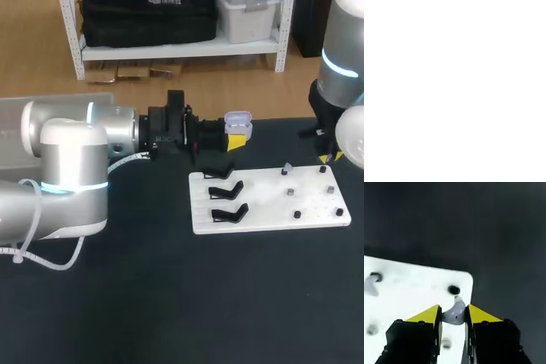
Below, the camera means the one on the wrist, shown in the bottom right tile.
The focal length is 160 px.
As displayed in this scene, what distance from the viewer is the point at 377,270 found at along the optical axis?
6.34 inches

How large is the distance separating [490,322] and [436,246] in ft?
0.358

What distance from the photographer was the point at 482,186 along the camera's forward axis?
186mm

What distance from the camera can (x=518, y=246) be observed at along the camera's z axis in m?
0.188

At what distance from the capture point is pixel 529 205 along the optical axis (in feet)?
0.636

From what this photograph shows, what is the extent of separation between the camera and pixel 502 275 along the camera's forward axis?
0.605 ft

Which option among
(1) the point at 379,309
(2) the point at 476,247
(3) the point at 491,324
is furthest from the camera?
(2) the point at 476,247

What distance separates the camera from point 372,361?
155 mm

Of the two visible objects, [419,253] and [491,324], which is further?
[419,253]

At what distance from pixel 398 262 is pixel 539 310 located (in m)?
0.180

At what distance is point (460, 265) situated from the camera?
0.588 feet

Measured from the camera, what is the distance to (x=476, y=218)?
7.23 inches

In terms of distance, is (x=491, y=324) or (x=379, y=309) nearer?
(x=491, y=324)

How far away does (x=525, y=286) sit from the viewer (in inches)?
7.38

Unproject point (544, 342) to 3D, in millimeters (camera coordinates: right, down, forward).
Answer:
(121, 102, 188)

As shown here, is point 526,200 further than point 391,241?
Yes

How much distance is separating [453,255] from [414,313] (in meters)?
0.076

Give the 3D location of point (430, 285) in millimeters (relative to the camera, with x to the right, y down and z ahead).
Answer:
(-25, 13, 168)

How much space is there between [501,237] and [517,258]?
32 mm

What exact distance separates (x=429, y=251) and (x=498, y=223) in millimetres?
89

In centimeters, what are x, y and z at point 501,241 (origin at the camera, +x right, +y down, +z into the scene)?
(5.5, -3.6, 18.6)

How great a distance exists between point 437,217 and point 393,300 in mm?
104

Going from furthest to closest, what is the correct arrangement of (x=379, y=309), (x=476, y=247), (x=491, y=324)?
(x=476, y=247) > (x=379, y=309) > (x=491, y=324)
